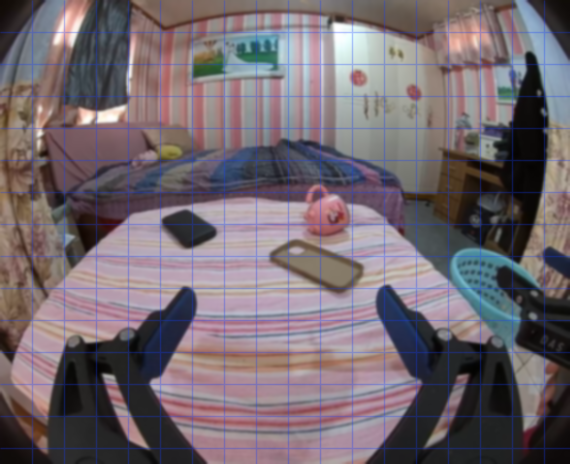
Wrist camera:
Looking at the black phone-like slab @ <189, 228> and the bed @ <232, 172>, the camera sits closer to the black phone-like slab.
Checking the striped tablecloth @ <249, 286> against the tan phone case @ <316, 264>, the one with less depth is the striped tablecloth.
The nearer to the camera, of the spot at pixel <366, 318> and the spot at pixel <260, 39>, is the spot at pixel <366, 318>.
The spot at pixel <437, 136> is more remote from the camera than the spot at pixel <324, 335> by 194.5 centimeters.
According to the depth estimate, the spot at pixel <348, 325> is 23.4 centimeters from the camera.
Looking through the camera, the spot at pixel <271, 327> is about 23.5 centimeters away.
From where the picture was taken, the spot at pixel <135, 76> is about 172.6 centimeters away.
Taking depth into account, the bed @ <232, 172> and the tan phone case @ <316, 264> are 83.9 centimeters apart.
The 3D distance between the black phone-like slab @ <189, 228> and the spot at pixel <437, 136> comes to 299.9 centimeters.
